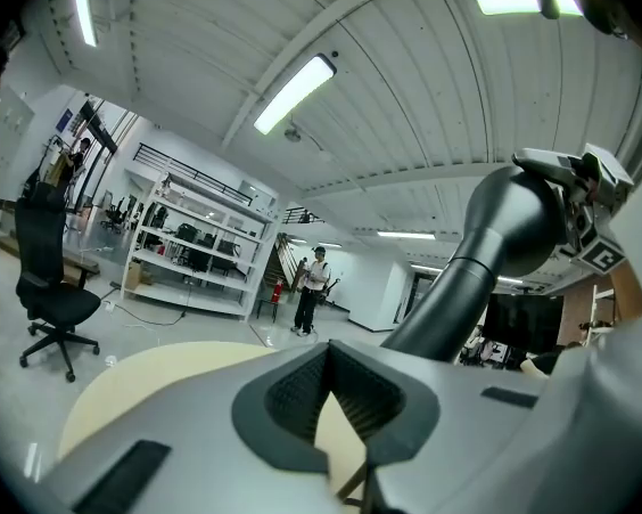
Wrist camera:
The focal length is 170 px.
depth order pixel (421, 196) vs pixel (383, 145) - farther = pixel (421, 196)
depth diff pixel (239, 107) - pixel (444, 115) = 2 ft
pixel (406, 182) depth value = 7 ft
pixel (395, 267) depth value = 17 ft
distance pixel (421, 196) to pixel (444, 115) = 5 ft
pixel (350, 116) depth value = 5 ft
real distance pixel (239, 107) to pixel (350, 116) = 5 ft
